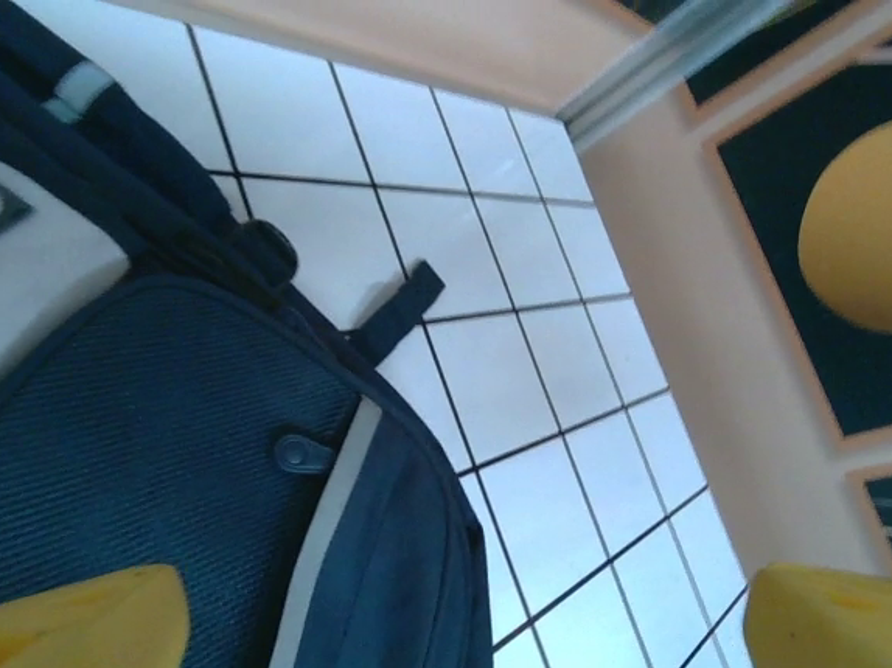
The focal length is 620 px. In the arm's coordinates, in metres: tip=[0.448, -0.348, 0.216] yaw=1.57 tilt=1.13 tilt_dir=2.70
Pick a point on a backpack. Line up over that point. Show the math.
Backpack: pixel (167, 410)
Going straight down, the gripper lands at: (94, 661)
Offset right in the picture ≈ -0.017 m (measured in the arm's xy plane; from this camera angle, the point appears right of the landing spot)
Offset up in the picture ≈ 0.070 m
Picture right, in the arm's axes = (cos(yaw), sin(yaw)) = (cos(1.57), sin(1.57)) = (0.001, 1.000)
Picture up, in the arm's axes = (-sin(yaw), cos(yaw)) = (-1.000, 0.001)
Move = offset right × picture right + offset up × picture up = -0.017 × (0.001, 1.000) + 0.070 × (-1.000, 0.001) = (-0.070, -0.017) m
Goal = tip + move = (0.448, -0.348) + (-0.070, -0.017) = (0.378, -0.365) m
Distance to move = √((-0.070)² + (-0.017)²) = 0.072 m
Lined up before moving (within 0.02 m)? 0.072 ≥ 0.02, so no
